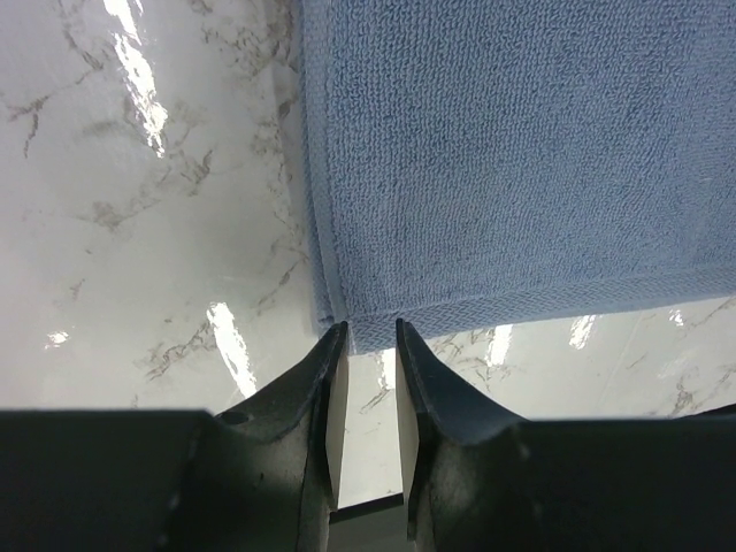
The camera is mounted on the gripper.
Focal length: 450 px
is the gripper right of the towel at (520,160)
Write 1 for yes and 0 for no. 0
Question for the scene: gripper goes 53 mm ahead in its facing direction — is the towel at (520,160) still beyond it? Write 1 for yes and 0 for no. 0
